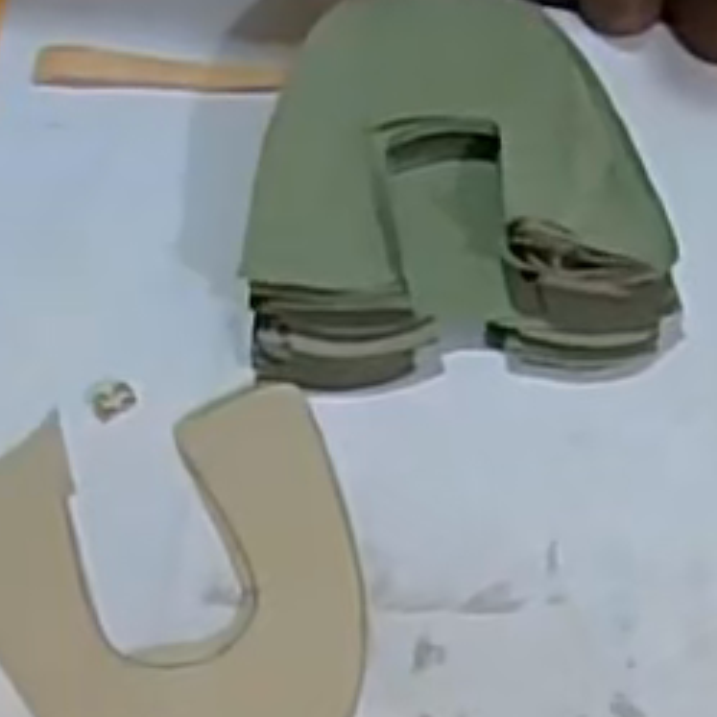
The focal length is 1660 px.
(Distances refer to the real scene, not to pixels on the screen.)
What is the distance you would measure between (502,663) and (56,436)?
0.20 meters

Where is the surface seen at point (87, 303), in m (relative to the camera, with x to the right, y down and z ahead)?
(-0.114, -0.022, 0.716)

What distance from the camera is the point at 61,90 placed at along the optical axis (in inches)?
30.91

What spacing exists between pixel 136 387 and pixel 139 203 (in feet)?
0.32

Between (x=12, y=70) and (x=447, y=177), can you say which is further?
(x=12, y=70)

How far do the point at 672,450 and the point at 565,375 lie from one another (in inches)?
2.14

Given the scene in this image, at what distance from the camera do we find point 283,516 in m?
0.65

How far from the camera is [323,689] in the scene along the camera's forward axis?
0.62 metres

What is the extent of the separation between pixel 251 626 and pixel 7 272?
0.657 feet

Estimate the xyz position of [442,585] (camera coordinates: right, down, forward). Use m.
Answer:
(0.032, 0.088, 0.637)

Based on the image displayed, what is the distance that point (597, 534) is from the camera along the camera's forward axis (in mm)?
646

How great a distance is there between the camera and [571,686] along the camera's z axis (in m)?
0.61

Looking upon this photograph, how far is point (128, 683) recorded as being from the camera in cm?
62.1

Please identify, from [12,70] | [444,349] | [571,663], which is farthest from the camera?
[12,70]

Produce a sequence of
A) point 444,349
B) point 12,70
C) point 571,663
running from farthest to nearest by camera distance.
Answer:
point 12,70, point 444,349, point 571,663

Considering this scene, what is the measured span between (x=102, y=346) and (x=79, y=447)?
0.156 feet

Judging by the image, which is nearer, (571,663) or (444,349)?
(571,663)

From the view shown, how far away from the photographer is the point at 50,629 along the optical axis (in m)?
0.64

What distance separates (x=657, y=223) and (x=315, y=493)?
0.18 meters

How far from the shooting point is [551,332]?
0.68 metres

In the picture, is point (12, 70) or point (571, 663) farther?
point (12, 70)

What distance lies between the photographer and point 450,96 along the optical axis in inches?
28.07

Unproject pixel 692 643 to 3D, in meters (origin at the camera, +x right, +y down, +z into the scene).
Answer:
(0.127, 0.108, 0.619)
